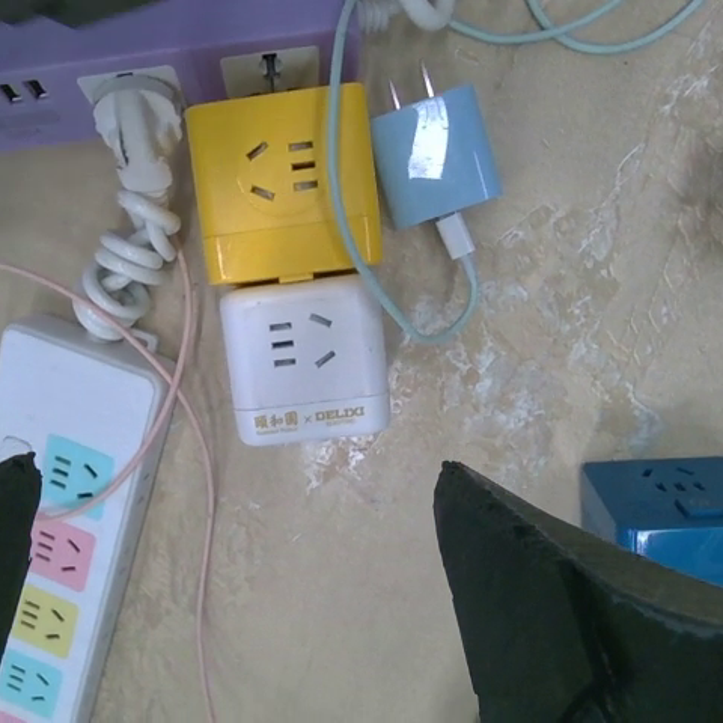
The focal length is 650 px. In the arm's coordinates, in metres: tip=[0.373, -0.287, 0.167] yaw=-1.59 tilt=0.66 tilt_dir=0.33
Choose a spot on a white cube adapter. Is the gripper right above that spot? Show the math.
White cube adapter: at (302, 363)
Spot straight below the gripper: (308, 385)
Error right in the picture: about -0.002 m
Error up in the picture: about 0.007 m
Picture right, in the arm's axes = (cos(yaw), sin(yaw)) = (cos(-1.59), sin(-1.59)) = (-0.019, -1.000)
Picture up, in the arm's axes = (-sin(yaw), cos(yaw)) = (1.000, -0.019)
Move = error right * picture right + error up * picture up = -0.002 * (-0.019, -1.000) + 0.007 * (1.000, -0.019) = (0.007, 0.002) m
Goal = tip + move = (0.373, -0.287) + (0.007, 0.002) = (0.380, -0.285) m
Distance to move = sqrt(0.007^2 + 0.002^2) = 0.007 m
Lined up (within 0.02 m)? 0.007 < 0.02, so yes
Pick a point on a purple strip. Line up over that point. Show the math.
Purple strip: at (15, 83)
Spot straight below the gripper: (308, 385)
Error right in the picture: about -0.100 m
Error up in the picture: about 0.101 m
Picture right, in the arm's axes = (cos(yaw), sin(yaw)) = (cos(-1.59), sin(-1.59)) = (-0.019, -1.000)
Picture up, in the arm's axes = (-sin(yaw), cos(yaw)) = (1.000, -0.019)
Move = error right * picture right + error up * picture up = -0.100 * (-0.019, -1.000) + 0.101 * (1.000, -0.019) = (0.103, 0.098) m
Goal = tip + move = (0.373, -0.287) + (0.103, 0.098) = (0.476, -0.189) m
Distance to move = sqrt(0.103^2 + 0.098^2) = 0.142 m
Lined up to begin with (within 0.02 m)? 0.142 >= 0.02, so no
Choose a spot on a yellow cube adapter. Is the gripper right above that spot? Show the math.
Yellow cube adapter: at (279, 181)
Spot straight below the gripper: (308, 385)
Error right in the picture: about -0.010 m
Error up in the picture: about 0.069 m
Picture right, in the arm's axes = (cos(yaw), sin(yaw)) = (cos(-1.59), sin(-1.59)) = (-0.019, -1.000)
Picture up, in the arm's axes = (-sin(yaw), cos(yaw)) = (1.000, -0.019)
Move = error right * picture right + error up * picture up = -0.010 * (-0.019, -1.000) + 0.069 * (1.000, -0.019) = (0.069, 0.009) m
Goal = tip + move = (0.373, -0.287) + (0.069, 0.009) = (0.442, -0.278) m
Distance to move = sqrt(0.069^2 + 0.009^2) = 0.070 m
Lined up (within 0.02 m)? 0.070 >= 0.02, so no
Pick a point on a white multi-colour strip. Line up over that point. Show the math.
White multi-colour strip: at (77, 559)
Spot straight below the gripper: (308, 385)
Error right in the picture: about -0.116 m
Error up in the picture: about -0.102 m
Picture right, in the arm's axes = (cos(yaw), sin(yaw)) = (cos(-1.59), sin(-1.59)) = (-0.019, -1.000)
Picture up, in the arm's axes = (-sin(yaw), cos(yaw)) = (1.000, -0.019)
Move = error right * picture right + error up * picture up = -0.116 * (-0.019, -1.000) + (-0.102) * (1.000, -0.019) = (-0.100, 0.118) m
Goal = tip + move = (0.373, -0.287) + (-0.100, 0.118) = (0.273, -0.169) m
Distance to move = sqrt((-0.100)^2 + 0.118^2) = 0.155 m
Lined up to begin with (within 0.02 m)? 0.155 >= 0.02, so no
